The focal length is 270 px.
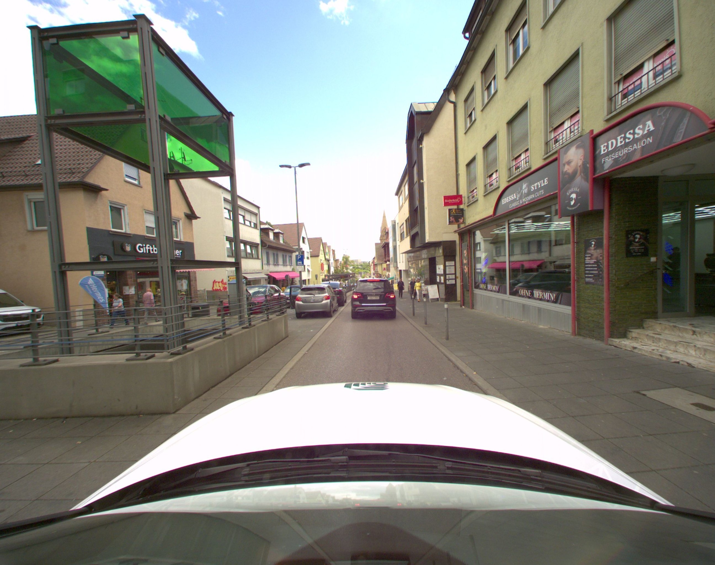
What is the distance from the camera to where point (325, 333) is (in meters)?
8.19

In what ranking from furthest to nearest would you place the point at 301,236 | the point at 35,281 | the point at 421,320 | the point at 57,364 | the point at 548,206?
the point at 301,236
the point at 35,281
the point at 421,320
the point at 548,206
the point at 57,364

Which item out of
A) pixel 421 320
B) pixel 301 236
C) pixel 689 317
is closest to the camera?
pixel 689 317

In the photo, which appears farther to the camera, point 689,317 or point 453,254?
point 453,254

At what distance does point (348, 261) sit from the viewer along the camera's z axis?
178 feet

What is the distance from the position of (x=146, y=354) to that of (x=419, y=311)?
1089 cm

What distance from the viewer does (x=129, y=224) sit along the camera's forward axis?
46.2 feet

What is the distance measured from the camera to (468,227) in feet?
36.1

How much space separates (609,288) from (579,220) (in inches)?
61.6

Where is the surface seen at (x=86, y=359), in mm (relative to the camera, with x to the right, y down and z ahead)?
(-3384, 951, 3276)

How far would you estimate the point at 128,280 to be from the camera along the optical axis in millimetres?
13913

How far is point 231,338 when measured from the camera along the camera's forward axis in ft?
15.0

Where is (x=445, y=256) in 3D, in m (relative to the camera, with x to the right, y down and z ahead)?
(5.00, -1.46, 16.08)

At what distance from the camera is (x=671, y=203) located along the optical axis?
5271 millimetres

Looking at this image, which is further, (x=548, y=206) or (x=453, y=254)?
(x=453, y=254)

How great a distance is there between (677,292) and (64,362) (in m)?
10.0

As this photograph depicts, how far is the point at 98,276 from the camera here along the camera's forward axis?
12158 millimetres

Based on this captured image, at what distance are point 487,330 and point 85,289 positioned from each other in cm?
1663

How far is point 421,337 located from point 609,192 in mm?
4972

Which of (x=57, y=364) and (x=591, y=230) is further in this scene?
(x=591, y=230)

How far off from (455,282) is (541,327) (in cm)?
920

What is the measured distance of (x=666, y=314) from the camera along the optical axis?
511cm

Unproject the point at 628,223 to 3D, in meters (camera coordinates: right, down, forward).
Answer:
(4.98, -1.06, 5.01)
